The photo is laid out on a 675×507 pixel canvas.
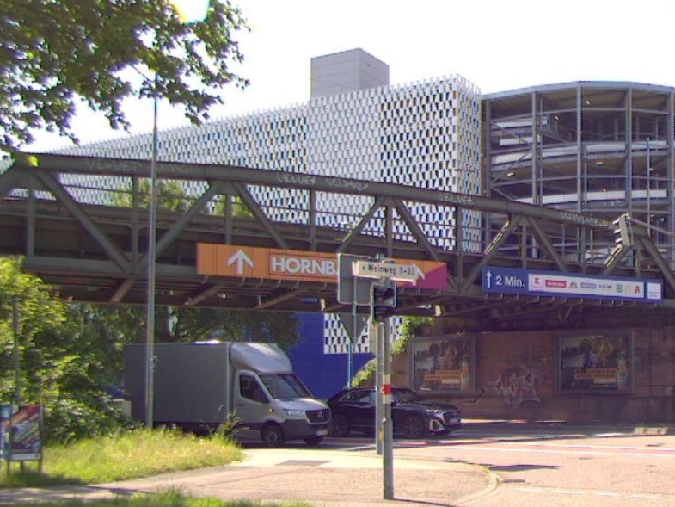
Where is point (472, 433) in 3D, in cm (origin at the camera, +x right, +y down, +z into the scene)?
(415, 533, 2588)

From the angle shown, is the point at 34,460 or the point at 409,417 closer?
the point at 34,460

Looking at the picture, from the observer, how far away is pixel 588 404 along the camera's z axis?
3805cm

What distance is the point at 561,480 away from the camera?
45.3ft

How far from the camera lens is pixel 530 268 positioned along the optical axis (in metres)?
33.8

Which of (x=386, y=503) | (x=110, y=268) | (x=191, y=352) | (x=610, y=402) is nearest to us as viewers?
(x=386, y=503)

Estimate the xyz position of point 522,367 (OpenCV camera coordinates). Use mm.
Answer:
(8938, 5233, 40450)

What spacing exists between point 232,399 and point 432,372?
19074 mm

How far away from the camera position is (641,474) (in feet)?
46.4

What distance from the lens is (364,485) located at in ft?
43.6

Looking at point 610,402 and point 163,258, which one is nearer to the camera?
point 163,258

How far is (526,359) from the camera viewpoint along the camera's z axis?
40.3 meters

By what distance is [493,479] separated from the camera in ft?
47.2

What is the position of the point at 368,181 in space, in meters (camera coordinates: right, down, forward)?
(1.25, -2.56, 32.58)

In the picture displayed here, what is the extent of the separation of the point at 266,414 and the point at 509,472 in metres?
11.1

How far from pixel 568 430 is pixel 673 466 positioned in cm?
1045

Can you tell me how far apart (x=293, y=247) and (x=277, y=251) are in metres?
0.58

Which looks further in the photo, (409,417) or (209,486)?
(409,417)

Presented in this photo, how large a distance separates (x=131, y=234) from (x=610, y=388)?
70.1ft

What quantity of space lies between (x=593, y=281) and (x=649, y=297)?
3380mm

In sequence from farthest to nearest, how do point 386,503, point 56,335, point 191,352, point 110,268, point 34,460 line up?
point 110,268
point 191,352
point 56,335
point 34,460
point 386,503

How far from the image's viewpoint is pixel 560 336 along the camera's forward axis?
39090 millimetres

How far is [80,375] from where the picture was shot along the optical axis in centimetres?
2424
